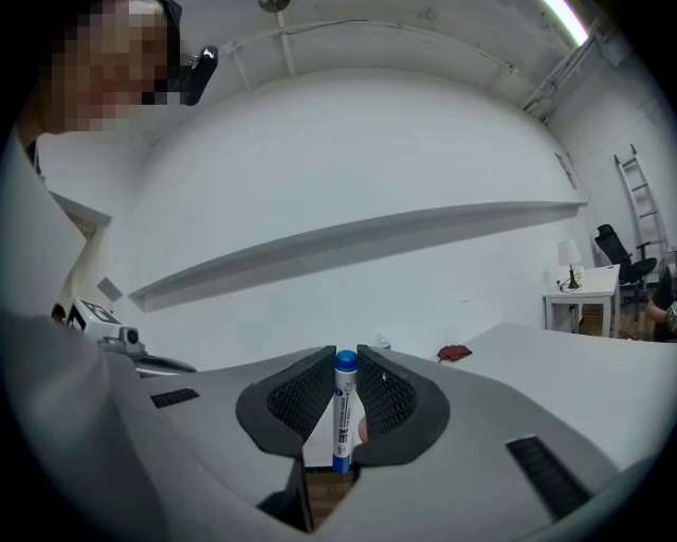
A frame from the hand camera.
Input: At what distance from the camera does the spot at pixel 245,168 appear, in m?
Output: 0.632 meters
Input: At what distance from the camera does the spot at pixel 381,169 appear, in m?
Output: 0.632 meters
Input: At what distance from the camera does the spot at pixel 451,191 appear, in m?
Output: 0.621 meters
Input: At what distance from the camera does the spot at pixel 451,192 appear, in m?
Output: 0.620 meters
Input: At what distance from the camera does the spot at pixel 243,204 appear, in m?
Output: 0.612 meters
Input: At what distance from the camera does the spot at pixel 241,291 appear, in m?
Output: 0.742 meters
